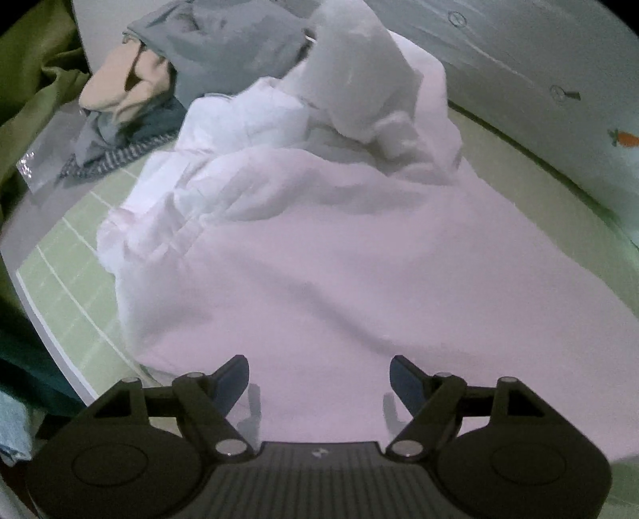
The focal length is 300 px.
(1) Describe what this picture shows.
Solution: A black two-fingered gripper is in front of a crumpled pale cloth lying on a green gridded surface, with a pile of other fabrics behind it.
(2) Estimate the camera's range to the spot at x=512, y=313. Give it in inches. Spell it out.
Solution: Nine inches
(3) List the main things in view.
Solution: white cloth, pile of clothes, green grid surface, silvery sheet, black gripper
(4) depth from camera for the green cutting mat seen at x=68, y=280
Give it in inches. Spell it out.
Solution: Eight inches
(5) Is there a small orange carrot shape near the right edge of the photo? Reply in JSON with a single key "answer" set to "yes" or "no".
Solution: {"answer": "yes"}
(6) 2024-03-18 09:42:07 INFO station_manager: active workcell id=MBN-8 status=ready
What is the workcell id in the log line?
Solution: MBN-8
(7) Estimate how far from the lens the pale pink garment seen at x=320, y=260 is. Give it in inches. Spell it out.
Solution: Nine inches
(8) What is the distance between the spot at x=226, y=486 and the pale pink garment seen at x=320, y=260, measured point to point? Give it in inches. Spell it out.
Solution: Eight inches
